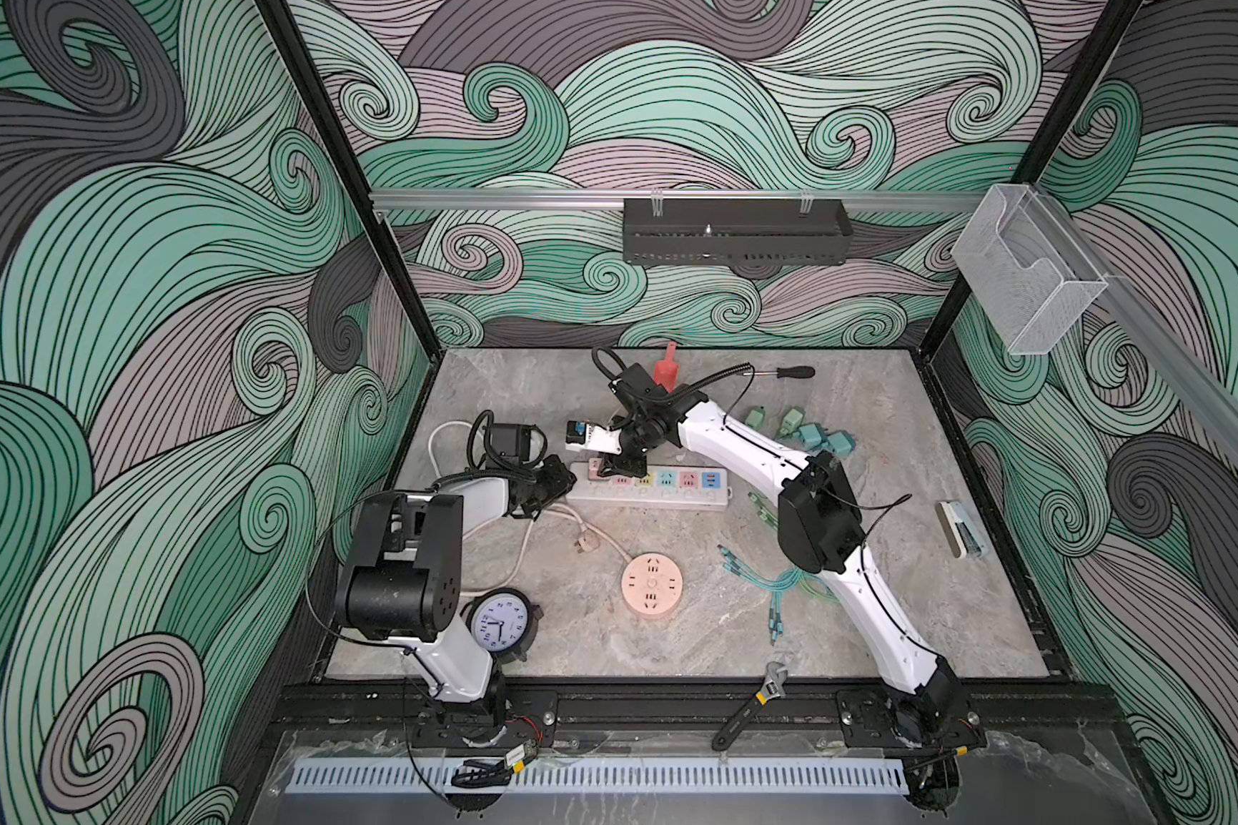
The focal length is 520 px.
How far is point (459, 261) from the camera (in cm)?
109.4
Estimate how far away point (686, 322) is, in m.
1.223
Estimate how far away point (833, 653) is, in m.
0.813
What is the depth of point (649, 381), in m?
0.797
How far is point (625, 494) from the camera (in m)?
0.962
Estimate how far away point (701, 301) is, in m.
1.182
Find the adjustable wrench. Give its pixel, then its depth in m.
(773, 687), 0.773 m
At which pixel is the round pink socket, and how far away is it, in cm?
(652, 585), 85.5 cm
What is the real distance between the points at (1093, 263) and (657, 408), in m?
0.688
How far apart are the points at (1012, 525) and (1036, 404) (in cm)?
23.9
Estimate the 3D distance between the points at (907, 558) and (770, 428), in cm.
34.7
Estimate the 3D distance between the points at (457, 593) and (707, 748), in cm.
45.8
